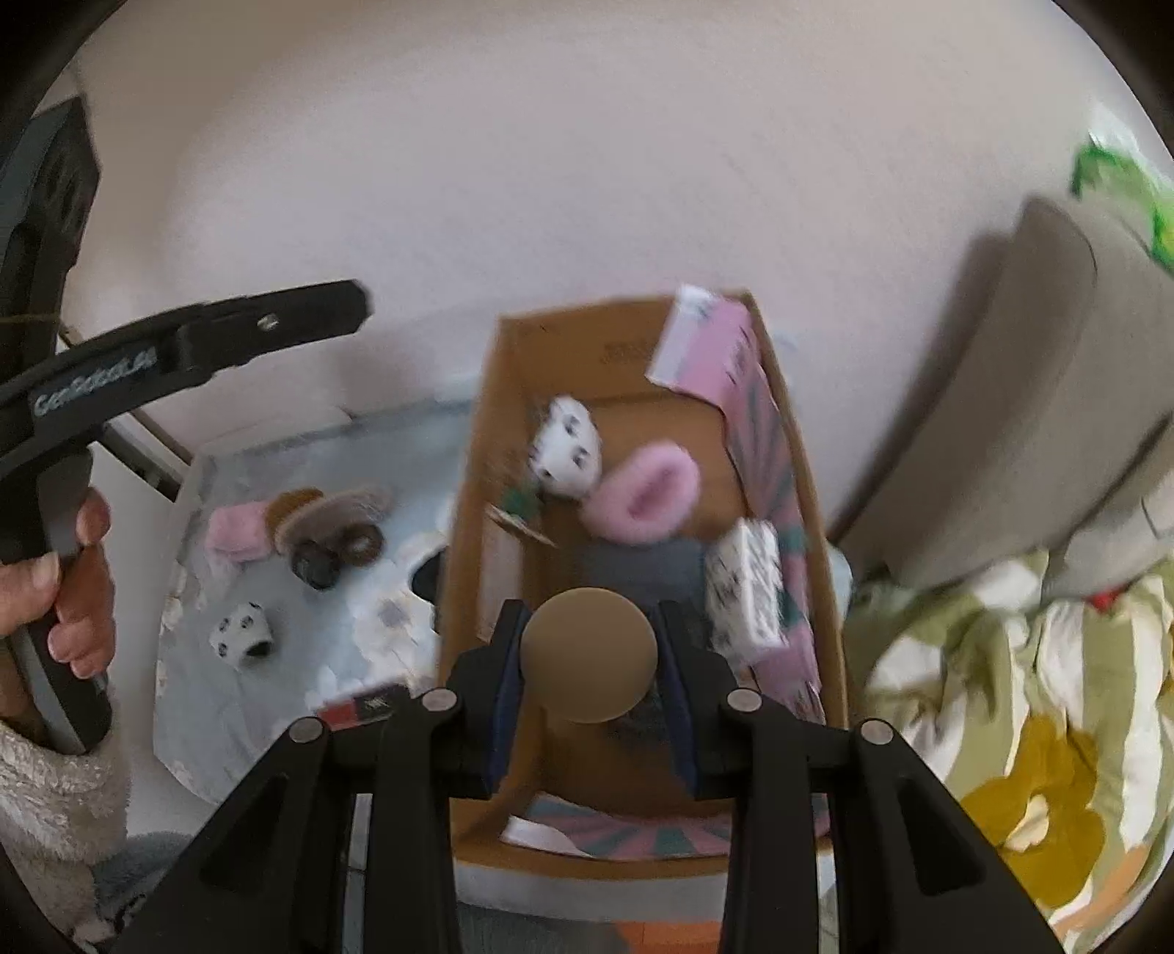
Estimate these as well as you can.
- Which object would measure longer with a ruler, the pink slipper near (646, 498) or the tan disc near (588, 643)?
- the pink slipper
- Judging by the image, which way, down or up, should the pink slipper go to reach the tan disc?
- down
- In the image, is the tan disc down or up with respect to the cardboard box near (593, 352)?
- down
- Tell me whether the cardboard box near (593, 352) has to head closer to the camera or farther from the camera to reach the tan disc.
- closer
